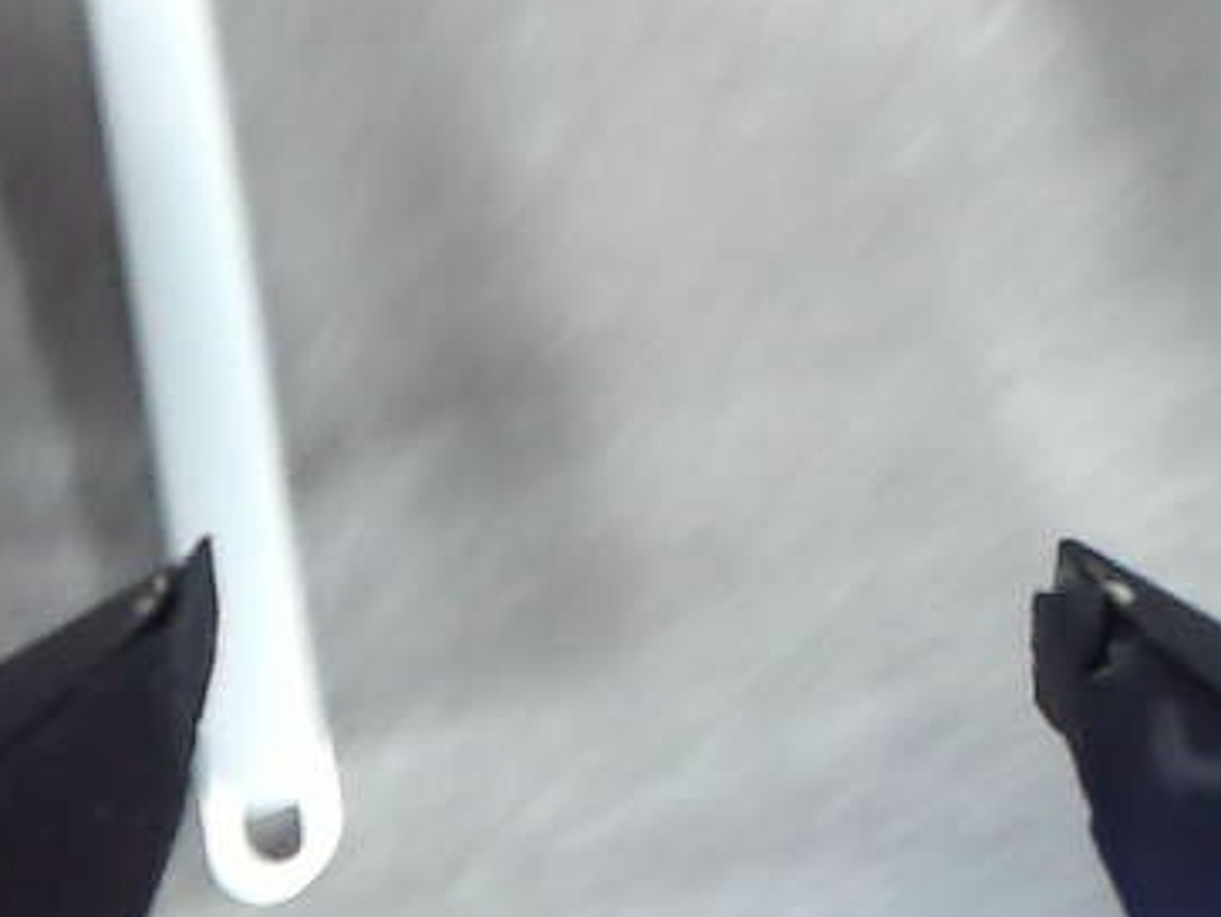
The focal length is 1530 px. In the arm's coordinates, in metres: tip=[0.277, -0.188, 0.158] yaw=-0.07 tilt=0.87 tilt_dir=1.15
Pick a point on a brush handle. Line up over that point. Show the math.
Brush handle: at (207, 355)
Where the gripper would land: (309, 796)
Offset right in the image ~ -0.027 m
Offset up in the image ~ 0.066 m
Image right, in the arm's axes = (cos(yaw), sin(yaw)) = (cos(-0.07), sin(-0.07)) = (0.998, -0.070)
Image up, in the arm's axes = (-sin(yaw), cos(yaw)) = (0.070, 0.998)
Move = offset right * image right + offset up * image up = -0.027 * (0.998, -0.070) + 0.066 * (0.070, 0.998) = (-0.022, 0.068) m
Target = tip + move = (0.277, -0.188) + (-0.022, 0.068) = (0.255, -0.120) m
Distance to move = sqrt((-0.022)**2 + 0.068**2) = 0.071 m
Lined up before moving (within 0.02 m)? 0.071 >= 0.02, so no
